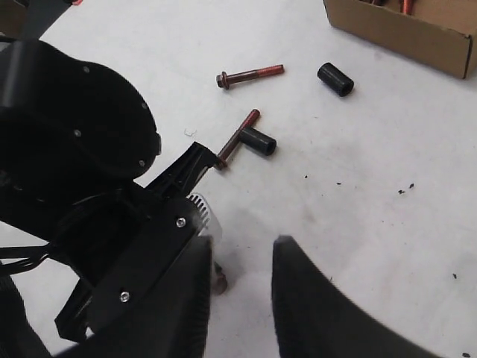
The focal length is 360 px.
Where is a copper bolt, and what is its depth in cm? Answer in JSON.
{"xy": [226, 80], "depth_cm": 40.3}
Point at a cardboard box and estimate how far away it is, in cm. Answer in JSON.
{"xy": [436, 36], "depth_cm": 29.8}
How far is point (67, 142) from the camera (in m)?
0.148
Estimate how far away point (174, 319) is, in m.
0.071
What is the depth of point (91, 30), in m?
0.574
